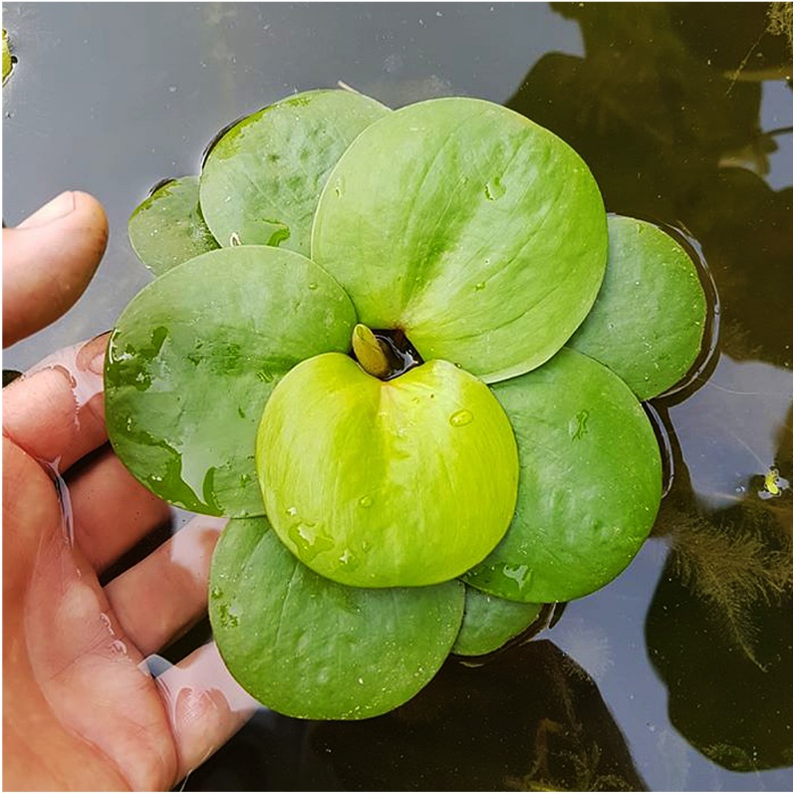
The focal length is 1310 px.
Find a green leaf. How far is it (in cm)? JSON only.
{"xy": [465, 233], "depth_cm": 31.0}
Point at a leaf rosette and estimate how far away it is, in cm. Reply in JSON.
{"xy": [395, 384], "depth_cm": 31.7}
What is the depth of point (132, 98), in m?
0.398
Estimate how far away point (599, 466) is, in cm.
31.8
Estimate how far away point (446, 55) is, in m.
0.407
